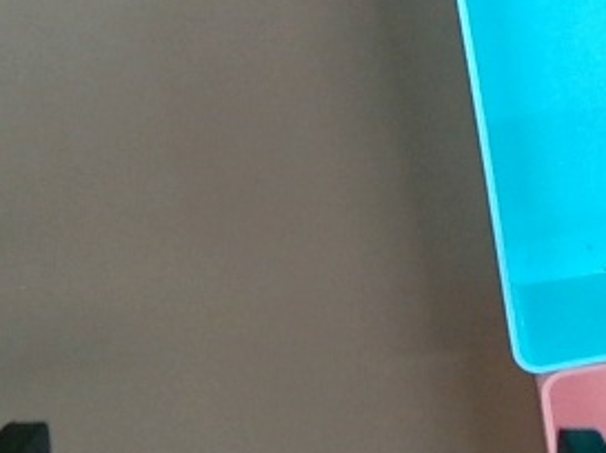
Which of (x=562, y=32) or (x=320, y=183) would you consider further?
(x=320, y=183)

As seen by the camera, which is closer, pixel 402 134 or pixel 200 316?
pixel 402 134

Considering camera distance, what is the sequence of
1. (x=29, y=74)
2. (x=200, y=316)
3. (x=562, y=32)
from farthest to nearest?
(x=200, y=316) → (x=29, y=74) → (x=562, y=32)

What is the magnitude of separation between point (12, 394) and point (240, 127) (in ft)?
0.815

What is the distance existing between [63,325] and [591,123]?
375 mm

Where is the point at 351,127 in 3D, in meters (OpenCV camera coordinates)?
(0.032, -0.063, 0.546)

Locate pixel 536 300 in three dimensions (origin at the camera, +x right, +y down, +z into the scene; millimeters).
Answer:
(150, 47, 549)

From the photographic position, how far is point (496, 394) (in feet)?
1.948

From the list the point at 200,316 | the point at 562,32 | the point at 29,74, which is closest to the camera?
the point at 562,32

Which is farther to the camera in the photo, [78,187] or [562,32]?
[78,187]

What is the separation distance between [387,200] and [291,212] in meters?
0.063

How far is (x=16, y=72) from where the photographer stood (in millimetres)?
552

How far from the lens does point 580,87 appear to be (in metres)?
0.527

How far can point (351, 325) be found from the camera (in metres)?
0.586

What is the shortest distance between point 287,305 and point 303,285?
0.058 ft

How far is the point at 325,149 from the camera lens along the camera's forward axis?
1.809ft

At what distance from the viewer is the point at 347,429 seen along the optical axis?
610 millimetres

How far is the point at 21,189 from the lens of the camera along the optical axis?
1.888 ft

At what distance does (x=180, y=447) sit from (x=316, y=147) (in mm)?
234

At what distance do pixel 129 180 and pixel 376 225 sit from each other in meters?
0.163

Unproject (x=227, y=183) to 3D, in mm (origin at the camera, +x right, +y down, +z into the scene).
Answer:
(-48, -29, 563)

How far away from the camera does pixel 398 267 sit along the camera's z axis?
572 millimetres

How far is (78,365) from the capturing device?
0.610m
